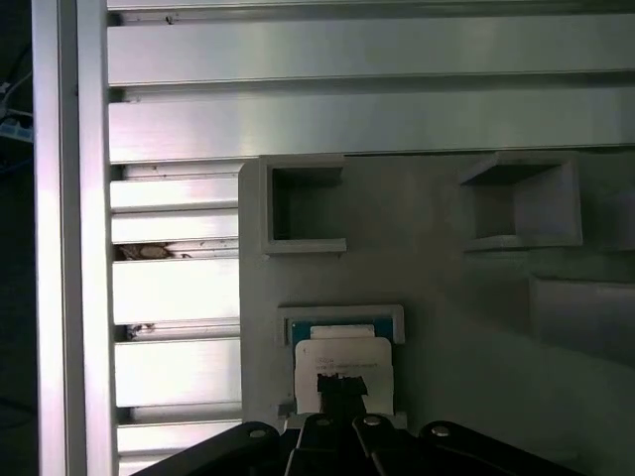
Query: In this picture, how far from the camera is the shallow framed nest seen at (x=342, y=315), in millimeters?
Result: Depth: 177 millimeters.
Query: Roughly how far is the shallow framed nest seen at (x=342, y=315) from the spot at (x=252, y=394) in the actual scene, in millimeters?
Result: Looks like 58 millimeters.
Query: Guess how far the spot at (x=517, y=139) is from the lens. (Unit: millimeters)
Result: It's roughly 201 millimeters from the lens.
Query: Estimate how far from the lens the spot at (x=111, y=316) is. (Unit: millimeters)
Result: It's roughly 193 millimeters from the lens.
